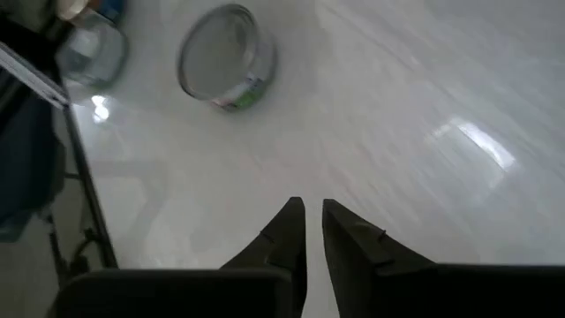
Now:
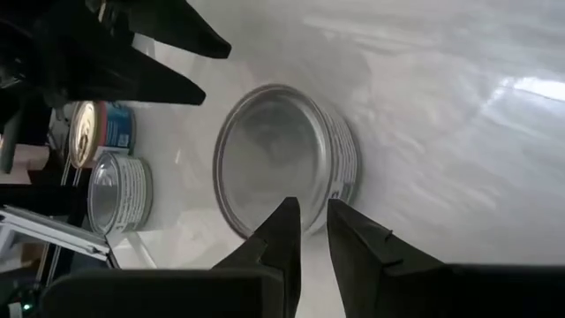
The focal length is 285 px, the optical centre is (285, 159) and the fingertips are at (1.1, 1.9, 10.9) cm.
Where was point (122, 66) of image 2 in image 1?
out of view
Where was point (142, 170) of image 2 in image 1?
[121, 43]
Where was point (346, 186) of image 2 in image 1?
[259, 80]
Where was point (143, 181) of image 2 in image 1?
[119, 50]
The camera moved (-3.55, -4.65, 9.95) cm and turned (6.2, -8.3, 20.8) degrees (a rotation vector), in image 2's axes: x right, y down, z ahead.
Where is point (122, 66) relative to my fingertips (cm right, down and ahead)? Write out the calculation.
In image 1: out of view, so can't triangulate
Estimated depth ≈ 16.0 cm
Right of the camera ≈ -9.3 cm
Down from the camera ≈ -5.3 cm
From the fingertips = (right, down, depth) - fingertips = (-9.3, -5.3, 16.0) - (1.1, 1.9, 10.9) = (-10.4, -7.2, 5.1) cm
Between the fingers? no
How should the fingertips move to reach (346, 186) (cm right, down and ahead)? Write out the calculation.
In image 1: (259, 80)
Lens distortion: small
Corrected for the turn = (259, 80) rotated by (-6.2, 8.3, -20.8) degrees = (280, 119)
Disparity in y = 119 - 186 = -67 px
Pixels from centre = 119 - 159 = -40 px
Depth = (focal length × move down - pixels from centre × move ahead) / disparity = (285 × (-4.65) - (-40) × 9.95) / (-67) = (-1325.25 - (-398)) / (-67) = -927.25 / (-67) = 13.8 cm
Right of the camera = (x - centre x) × depth / focal length = (346 - 285) × 13.8 / 285 = 3.0 cm
Down from the camera = (y - centre y) × depth / focal length = (186 - 159) × 13.8 / 285 = 1.3 cm
From the fingertips = (right, down, depth) - fingertips = (3.0, 1.3, 13.8) - (1.1, 1.9, 10.9) = (1.9, -0.6, 2.9) cm
Between the fingers? no
